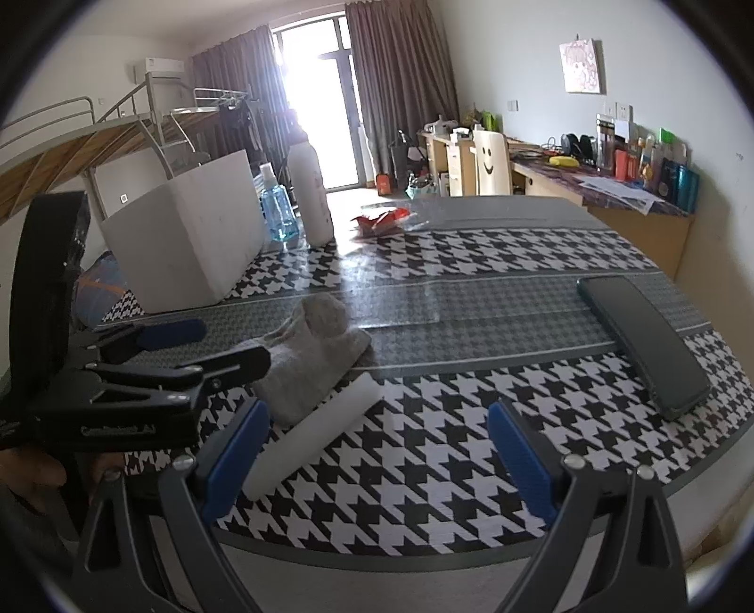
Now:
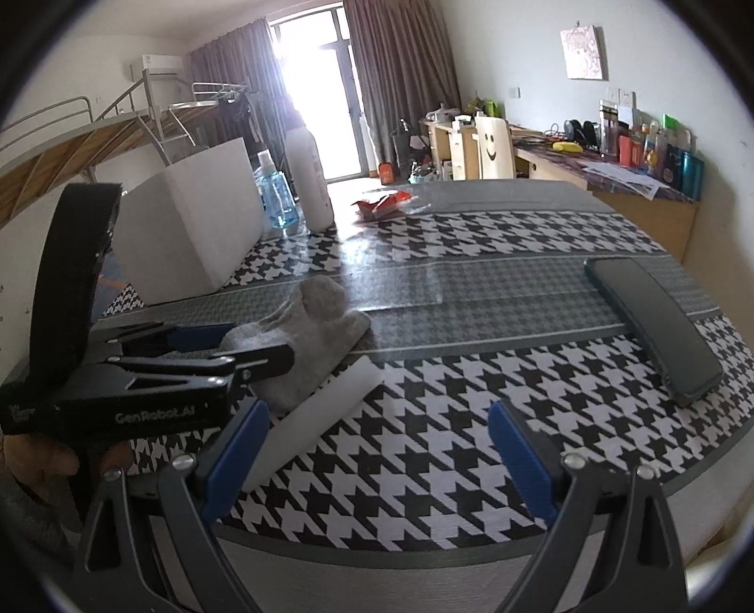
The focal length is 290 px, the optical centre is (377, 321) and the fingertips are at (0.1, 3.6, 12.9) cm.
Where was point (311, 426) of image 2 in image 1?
[314, 439]
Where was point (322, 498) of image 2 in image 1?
[326, 507]
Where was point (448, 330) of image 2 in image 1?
[445, 348]
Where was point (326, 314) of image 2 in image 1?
[328, 331]
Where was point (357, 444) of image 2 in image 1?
[359, 457]
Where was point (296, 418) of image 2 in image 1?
[300, 431]
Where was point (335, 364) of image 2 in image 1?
[337, 380]
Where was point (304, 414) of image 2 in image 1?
[308, 427]
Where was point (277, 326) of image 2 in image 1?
[281, 342]
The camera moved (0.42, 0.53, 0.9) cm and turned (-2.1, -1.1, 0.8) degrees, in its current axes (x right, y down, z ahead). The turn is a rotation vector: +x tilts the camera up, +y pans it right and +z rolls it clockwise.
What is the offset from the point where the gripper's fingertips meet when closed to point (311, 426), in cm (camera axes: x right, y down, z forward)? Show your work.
Same point in image 1: (314, 439)
Lens distortion: small
Without the rotation = (314, 439) rotated by (2.1, 1.1, -0.8) degrees = (322, 427)
Disparity in x = 322 − 311 = 11 px
Pixels from centre = 322 − 377 = -55 px
Depth = (focal length × move right − pixels from centre × move ahead) ÷ disparity = (290 × 0.42 − (-55) × 0.9) ÷ 11 = (121.8 − (-49.5)) ÷ 11 = 171.3 ÷ 11 = 15.6 cm
Right of the camera ≈ -3.8 cm
Down from the camera ≈ 6.1 cm
From the fingertips = (right, down, depth) − fingertips = (-3.8, 6.1, 15.6) − (0.1, 3.6, 12.9) = (-3.9, 2.5, 2.7) cm
Would closing now pinch that exact spot? no
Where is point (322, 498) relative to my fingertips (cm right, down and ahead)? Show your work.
Same point in image 1: (326, 507)
Lens distortion: too large to triangulate
Depth ≈ 12.1 cm
Right of the camera ≈ -2.7 cm
Down from the camera ≈ 8.7 cm
From the fingertips = (right, down, depth) − fingertips = (-2.7, 8.7, 12.1) − (0.1, 3.6, 12.9) = (-2.8, 5.1, -0.8) cm
Would closing now pinch that exact spot? no
